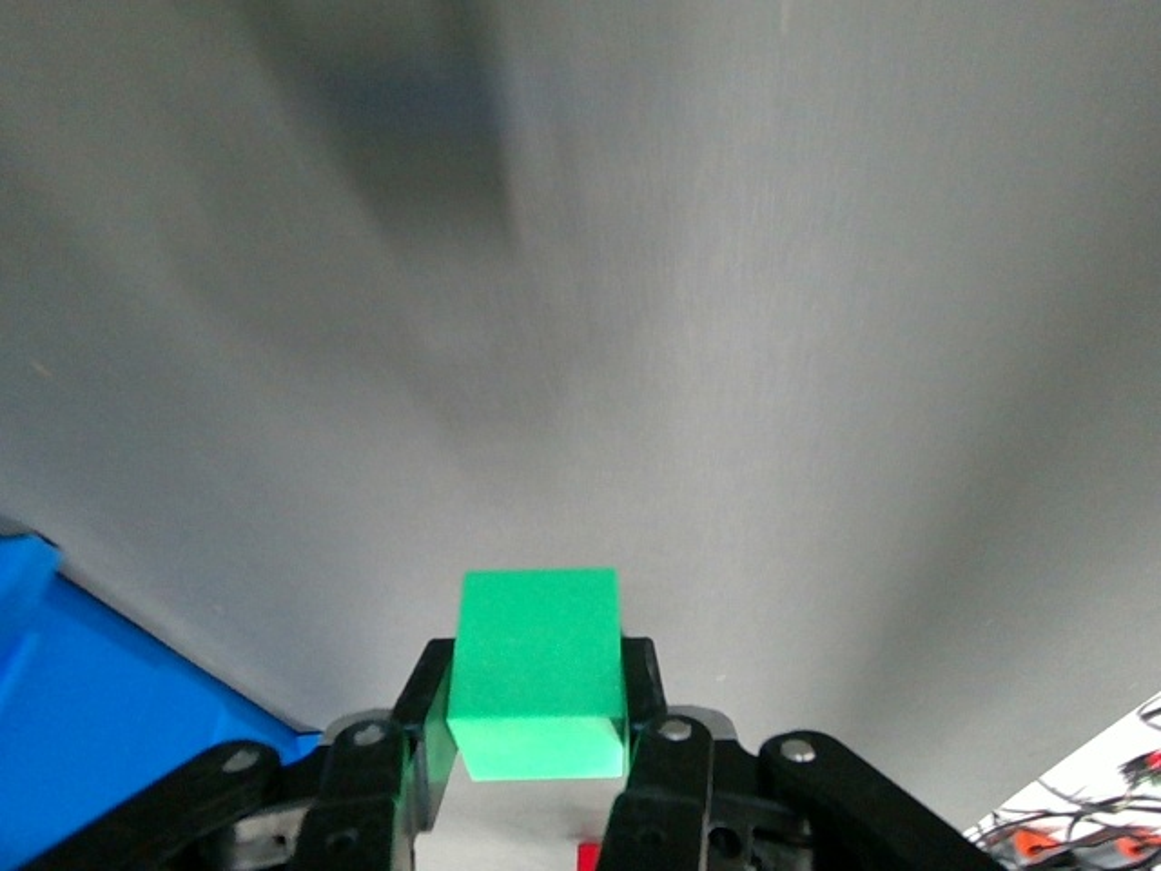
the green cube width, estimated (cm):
3.4
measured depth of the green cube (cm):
13.9
